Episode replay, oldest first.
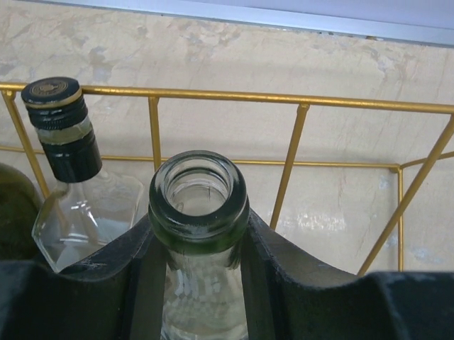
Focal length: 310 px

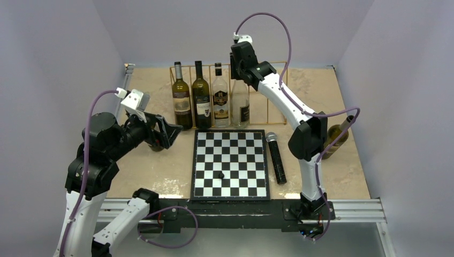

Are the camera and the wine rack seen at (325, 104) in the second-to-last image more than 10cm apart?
yep
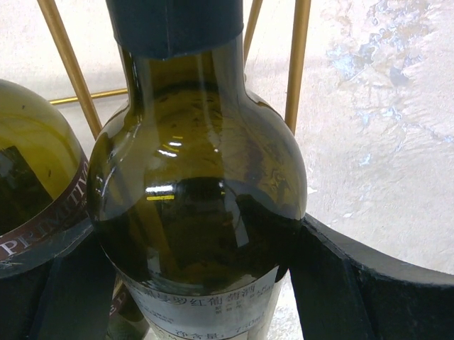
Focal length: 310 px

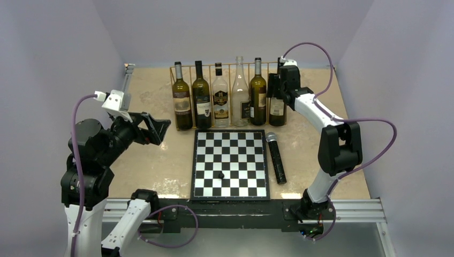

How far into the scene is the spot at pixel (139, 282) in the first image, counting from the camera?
8cm from the camera.
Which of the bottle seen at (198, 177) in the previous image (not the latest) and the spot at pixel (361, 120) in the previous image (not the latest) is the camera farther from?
That's the spot at pixel (361, 120) in the previous image (not the latest).
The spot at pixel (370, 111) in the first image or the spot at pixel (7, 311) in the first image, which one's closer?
Going with the spot at pixel (7, 311) in the first image.
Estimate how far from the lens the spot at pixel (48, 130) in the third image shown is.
11cm.
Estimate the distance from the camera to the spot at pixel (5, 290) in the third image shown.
I'd say 6cm.
